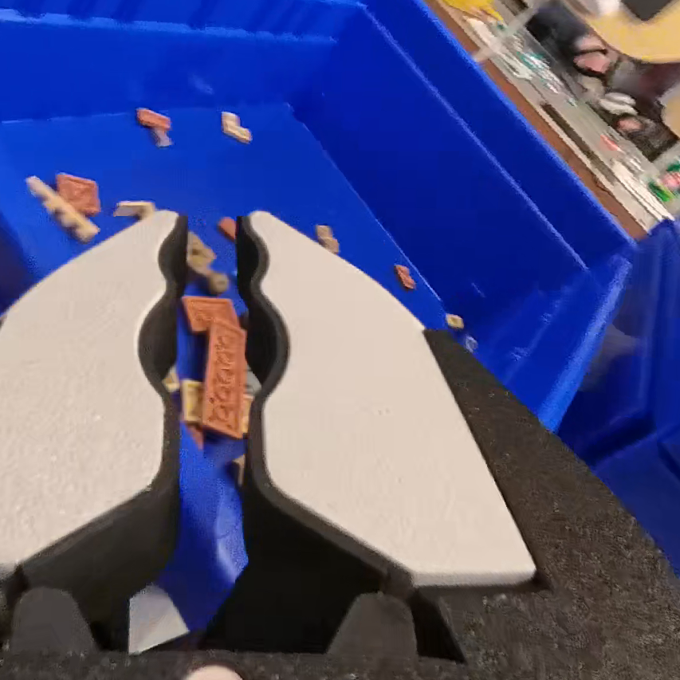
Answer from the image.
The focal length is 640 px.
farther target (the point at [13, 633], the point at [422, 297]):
point at [422, 297]
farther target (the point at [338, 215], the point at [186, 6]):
point at [338, 215]
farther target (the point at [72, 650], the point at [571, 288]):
point at [571, 288]
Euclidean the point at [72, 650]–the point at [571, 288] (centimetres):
32.0
